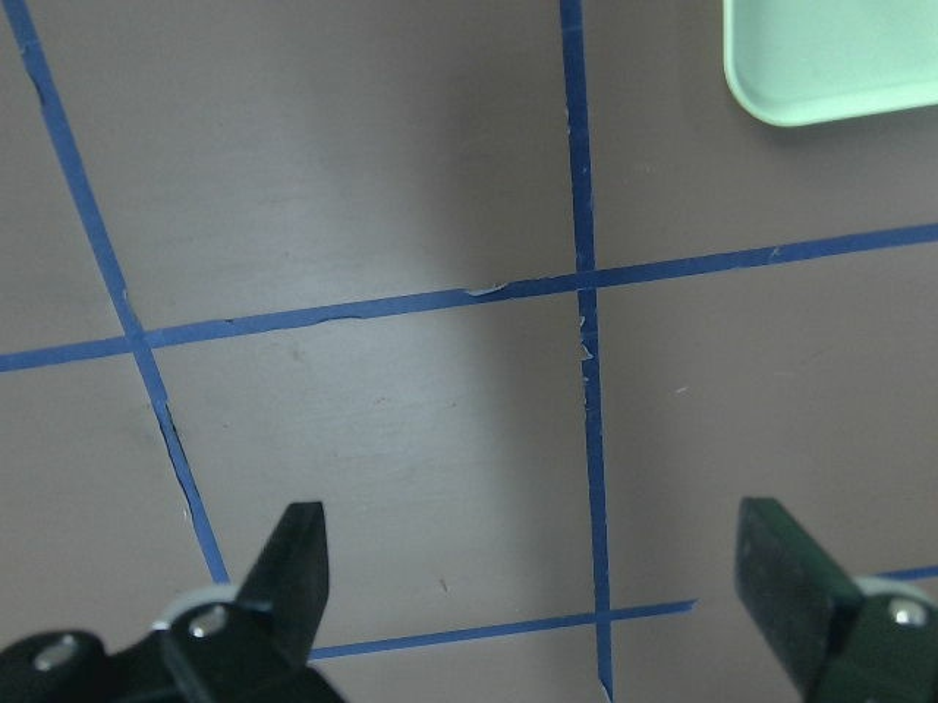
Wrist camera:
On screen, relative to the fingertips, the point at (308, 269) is higher.
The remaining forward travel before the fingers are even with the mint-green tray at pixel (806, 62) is 20.0 centimetres.
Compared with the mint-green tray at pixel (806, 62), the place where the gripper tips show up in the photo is lower.
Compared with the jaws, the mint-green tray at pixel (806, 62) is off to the right.
